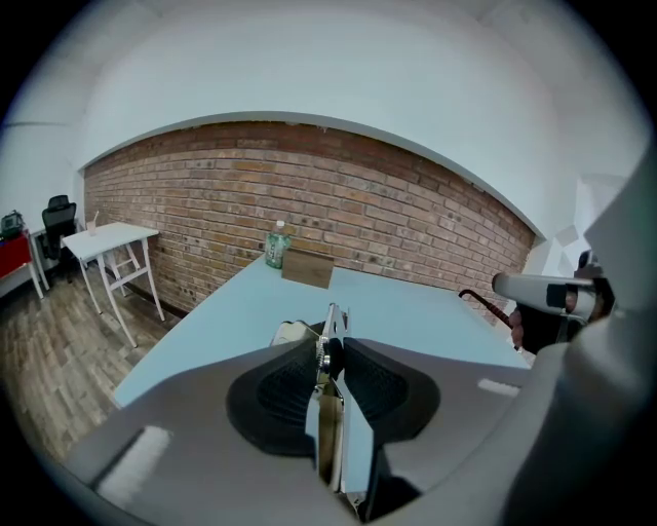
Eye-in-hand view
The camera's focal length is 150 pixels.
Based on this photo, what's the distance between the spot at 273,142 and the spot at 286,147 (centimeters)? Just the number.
7.6
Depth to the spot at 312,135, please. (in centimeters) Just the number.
60.7
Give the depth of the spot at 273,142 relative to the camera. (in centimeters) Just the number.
61.7
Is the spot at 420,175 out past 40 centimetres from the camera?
yes
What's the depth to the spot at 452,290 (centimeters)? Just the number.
86.9
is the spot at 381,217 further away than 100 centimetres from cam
no
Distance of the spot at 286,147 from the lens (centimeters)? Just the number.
62.7
